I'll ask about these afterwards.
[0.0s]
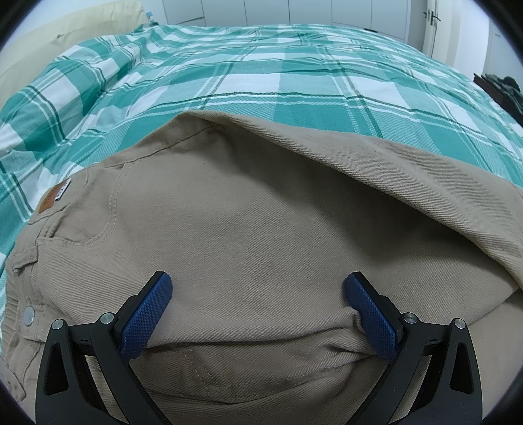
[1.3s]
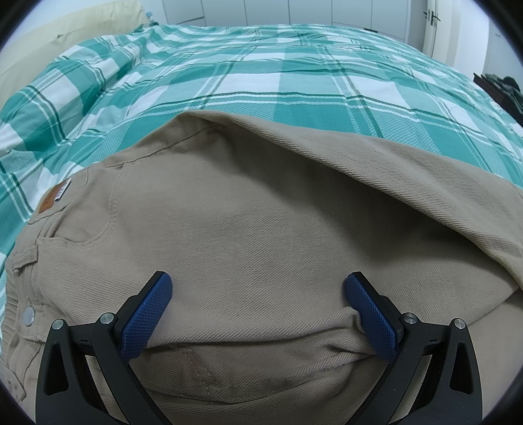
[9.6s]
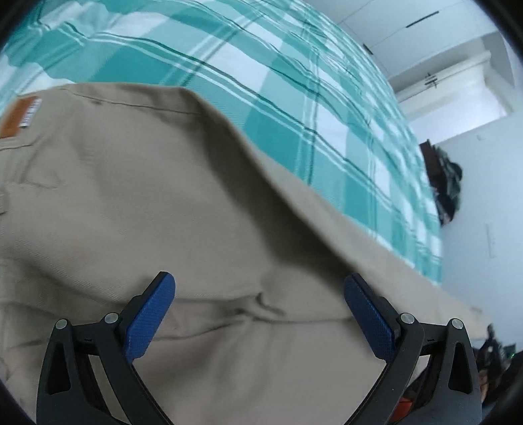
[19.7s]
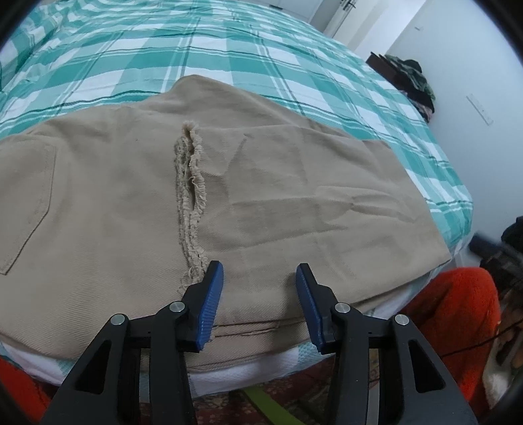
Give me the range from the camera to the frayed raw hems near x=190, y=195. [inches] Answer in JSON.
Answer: {"result_in": 5.1}
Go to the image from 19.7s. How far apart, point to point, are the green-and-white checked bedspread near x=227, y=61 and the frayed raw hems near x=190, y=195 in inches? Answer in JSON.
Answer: {"result_in": 11.7}
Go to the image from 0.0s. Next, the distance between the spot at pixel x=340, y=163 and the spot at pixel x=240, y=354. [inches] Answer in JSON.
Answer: {"result_in": 4.1}
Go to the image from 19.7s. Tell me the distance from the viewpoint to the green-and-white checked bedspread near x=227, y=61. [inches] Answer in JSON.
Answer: {"result_in": 11.2}
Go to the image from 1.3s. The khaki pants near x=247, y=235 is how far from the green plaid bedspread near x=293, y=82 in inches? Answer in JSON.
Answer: {"result_in": 8.3}
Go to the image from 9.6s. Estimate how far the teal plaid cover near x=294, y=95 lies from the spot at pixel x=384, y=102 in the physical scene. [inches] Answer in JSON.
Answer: {"result_in": 26.8}
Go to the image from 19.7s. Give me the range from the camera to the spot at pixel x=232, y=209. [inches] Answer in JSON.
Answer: {"result_in": 5.3}
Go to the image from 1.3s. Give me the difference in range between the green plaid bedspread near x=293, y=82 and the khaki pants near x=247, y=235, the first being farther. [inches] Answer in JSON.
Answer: {"result_in": 4.2}
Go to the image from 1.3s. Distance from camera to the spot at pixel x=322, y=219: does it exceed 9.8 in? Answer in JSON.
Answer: {"result": false}
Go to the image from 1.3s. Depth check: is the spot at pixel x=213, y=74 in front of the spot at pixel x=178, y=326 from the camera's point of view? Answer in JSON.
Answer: {"result": false}
